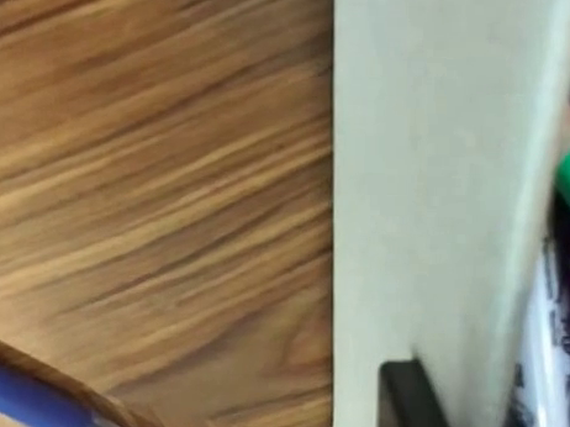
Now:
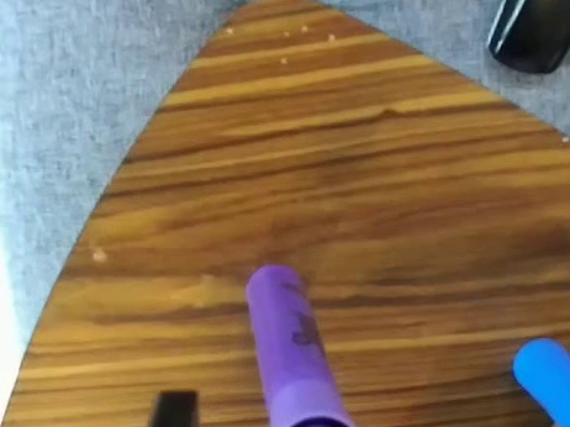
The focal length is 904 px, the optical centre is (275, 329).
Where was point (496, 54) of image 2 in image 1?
out of view
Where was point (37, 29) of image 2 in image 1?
out of view
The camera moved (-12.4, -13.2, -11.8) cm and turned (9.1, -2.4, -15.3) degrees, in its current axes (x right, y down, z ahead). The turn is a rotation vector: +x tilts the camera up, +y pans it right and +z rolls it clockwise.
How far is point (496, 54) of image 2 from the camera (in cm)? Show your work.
Same point in image 1: out of view, so can't triangulate
Depth by eye ≈ 73.3 cm
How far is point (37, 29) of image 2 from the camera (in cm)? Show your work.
Same point in image 1: out of view, so can't triangulate
Depth by eye ≈ 71.9 cm
